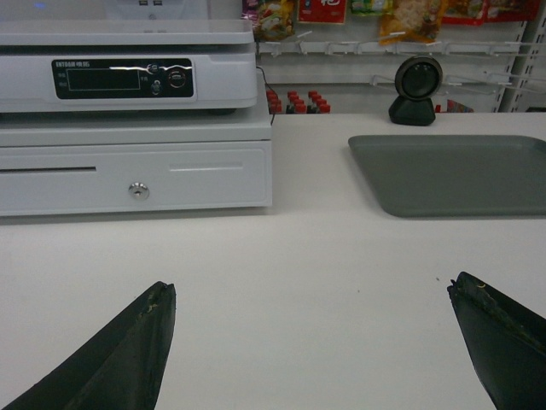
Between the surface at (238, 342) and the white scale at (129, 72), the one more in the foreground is the surface at (238, 342).
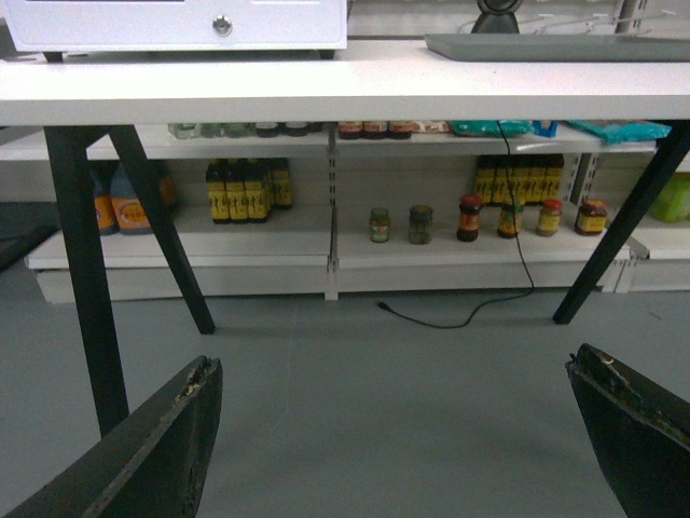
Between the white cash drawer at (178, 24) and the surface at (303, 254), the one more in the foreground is the white cash drawer at (178, 24).
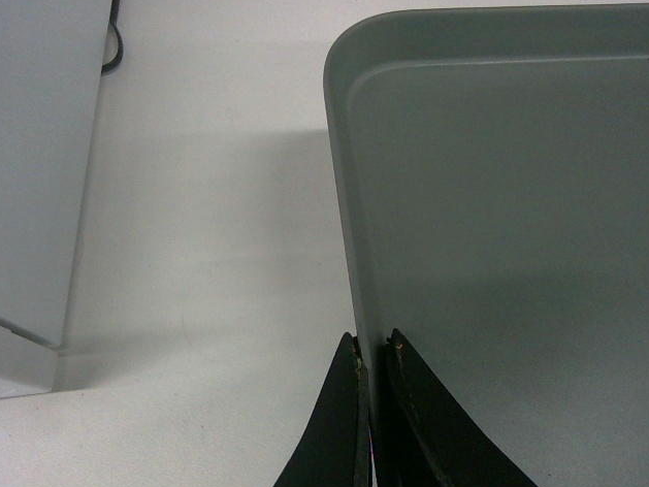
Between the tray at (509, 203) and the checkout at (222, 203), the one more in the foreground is the tray.
